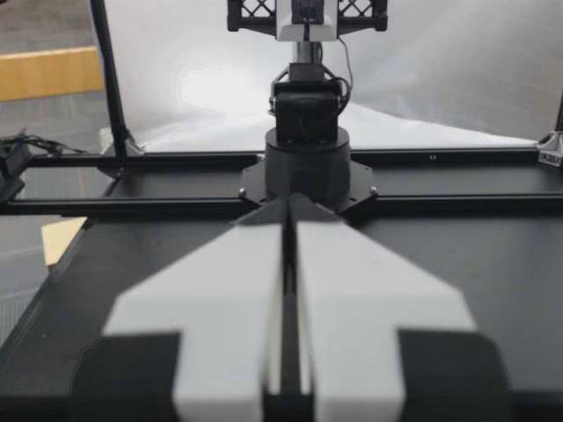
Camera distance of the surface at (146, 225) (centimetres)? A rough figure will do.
71 cm.
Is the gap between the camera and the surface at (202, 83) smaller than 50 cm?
Nope.
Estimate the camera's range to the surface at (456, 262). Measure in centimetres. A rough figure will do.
62 cm.
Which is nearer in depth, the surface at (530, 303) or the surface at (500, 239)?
The surface at (530, 303).
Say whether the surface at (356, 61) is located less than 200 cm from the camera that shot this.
Yep.
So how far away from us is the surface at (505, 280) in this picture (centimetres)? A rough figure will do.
58 cm.
